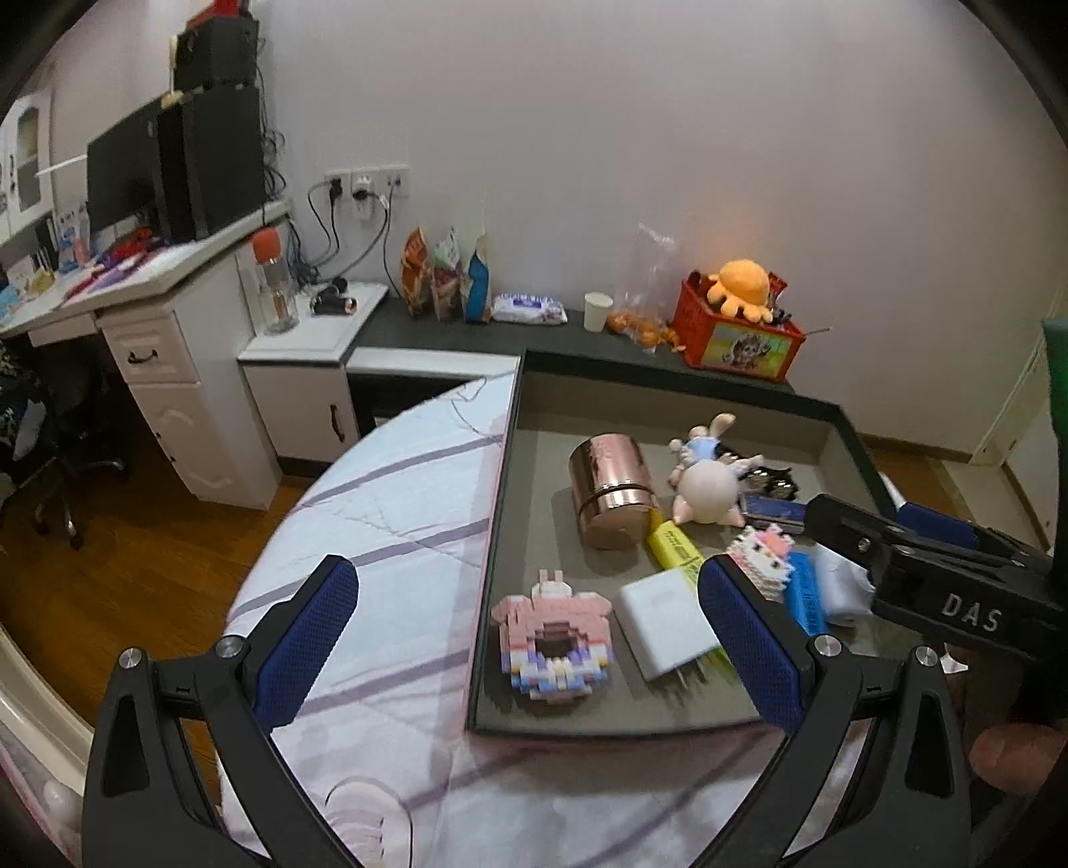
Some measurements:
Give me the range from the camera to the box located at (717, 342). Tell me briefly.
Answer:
94.8 cm from the camera.
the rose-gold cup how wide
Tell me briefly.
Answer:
4.4 cm, roughly.
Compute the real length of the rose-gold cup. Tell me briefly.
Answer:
It's about 6.8 cm long.
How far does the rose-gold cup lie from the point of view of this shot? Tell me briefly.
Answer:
Somewhere near 22.1 cm.
